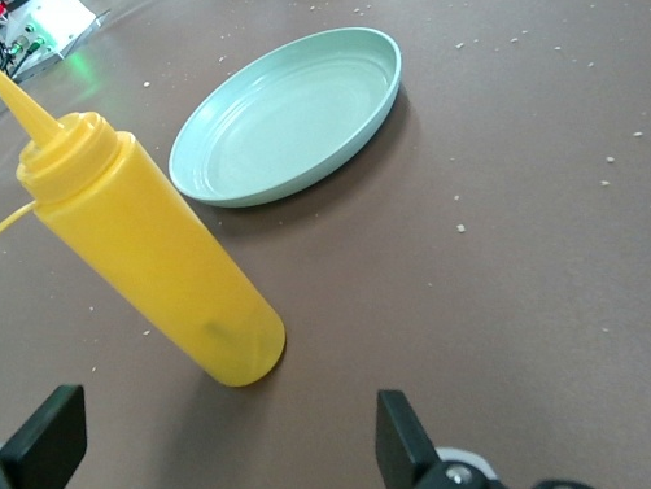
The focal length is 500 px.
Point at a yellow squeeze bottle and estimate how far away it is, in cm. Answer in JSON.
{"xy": [103, 195], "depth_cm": 17.6}
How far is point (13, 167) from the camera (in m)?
0.69
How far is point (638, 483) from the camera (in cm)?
15.8
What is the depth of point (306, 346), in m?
0.26
